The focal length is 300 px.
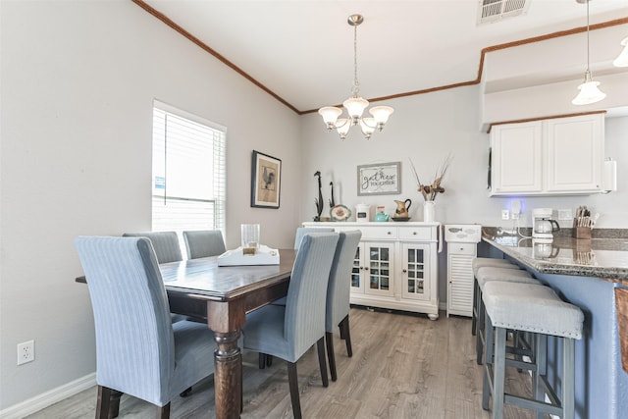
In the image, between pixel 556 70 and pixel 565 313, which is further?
pixel 556 70

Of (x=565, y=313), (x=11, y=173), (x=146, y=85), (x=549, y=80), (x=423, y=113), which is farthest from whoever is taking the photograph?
(x=423, y=113)

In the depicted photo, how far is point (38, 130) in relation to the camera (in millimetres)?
1754

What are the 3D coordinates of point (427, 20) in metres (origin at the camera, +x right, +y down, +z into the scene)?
(0.95, -1.59, 2.50)

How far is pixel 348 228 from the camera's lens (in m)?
3.76

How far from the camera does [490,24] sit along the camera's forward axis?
100 inches

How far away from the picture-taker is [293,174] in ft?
14.7

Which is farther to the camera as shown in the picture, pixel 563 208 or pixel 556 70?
pixel 563 208

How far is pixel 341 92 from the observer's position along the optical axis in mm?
3941

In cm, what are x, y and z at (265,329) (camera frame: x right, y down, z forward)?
(-27, 67, 166)

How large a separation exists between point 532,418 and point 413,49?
303 centimetres

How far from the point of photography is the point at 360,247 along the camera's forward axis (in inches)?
144

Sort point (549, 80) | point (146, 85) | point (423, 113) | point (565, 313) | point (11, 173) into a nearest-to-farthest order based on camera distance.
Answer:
point (565, 313)
point (11, 173)
point (146, 85)
point (549, 80)
point (423, 113)

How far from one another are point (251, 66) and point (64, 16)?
5.57ft

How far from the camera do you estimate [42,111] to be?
5.82 ft

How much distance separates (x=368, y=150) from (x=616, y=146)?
2.58 m

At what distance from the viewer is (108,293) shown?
4.10ft

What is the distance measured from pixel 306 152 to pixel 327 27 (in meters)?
2.19

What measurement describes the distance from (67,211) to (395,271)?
10.0 ft

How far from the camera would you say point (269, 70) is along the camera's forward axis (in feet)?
11.0

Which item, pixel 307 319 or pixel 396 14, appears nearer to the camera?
pixel 307 319

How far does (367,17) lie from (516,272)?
7.48 feet

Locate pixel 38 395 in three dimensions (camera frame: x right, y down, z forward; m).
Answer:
(-1.60, 1.08, 1.73)
